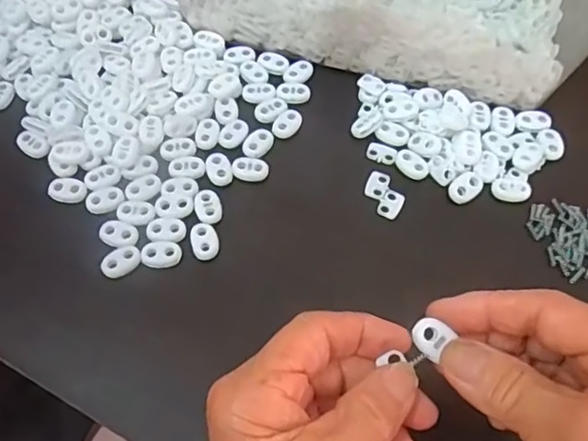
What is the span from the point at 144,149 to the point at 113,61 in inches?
2.92

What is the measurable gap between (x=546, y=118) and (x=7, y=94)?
357mm

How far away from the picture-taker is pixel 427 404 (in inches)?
9.37

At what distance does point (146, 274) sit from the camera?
315 mm

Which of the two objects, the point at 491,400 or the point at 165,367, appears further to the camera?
the point at 165,367

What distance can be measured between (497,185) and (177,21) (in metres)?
0.242

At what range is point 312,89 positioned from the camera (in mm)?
384

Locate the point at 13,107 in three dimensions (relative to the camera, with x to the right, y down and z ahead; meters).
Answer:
(-0.191, -0.076, 0.374)

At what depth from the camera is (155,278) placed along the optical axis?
1.032ft

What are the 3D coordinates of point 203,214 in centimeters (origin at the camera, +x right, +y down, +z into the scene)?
(-5.3, -0.4, 33.0)

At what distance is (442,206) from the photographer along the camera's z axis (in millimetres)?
346

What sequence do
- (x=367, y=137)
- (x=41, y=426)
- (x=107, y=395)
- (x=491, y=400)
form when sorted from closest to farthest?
1. (x=491, y=400)
2. (x=107, y=395)
3. (x=367, y=137)
4. (x=41, y=426)

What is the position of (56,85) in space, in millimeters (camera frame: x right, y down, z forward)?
(-159, -90, 370)

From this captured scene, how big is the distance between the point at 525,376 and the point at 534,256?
0.135 metres

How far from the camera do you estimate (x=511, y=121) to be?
375 millimetres

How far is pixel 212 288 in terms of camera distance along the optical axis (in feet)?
1.030

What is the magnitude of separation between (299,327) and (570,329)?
9.8 cm

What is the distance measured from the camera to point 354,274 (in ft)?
1.075

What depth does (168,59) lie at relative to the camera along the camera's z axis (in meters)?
0.378

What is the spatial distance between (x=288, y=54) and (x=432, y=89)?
0.101m

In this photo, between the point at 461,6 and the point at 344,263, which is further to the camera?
the point at 461,6

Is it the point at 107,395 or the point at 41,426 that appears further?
the point at 41,426

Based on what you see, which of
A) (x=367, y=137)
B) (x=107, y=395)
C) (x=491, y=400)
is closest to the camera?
(x=491, y=400)
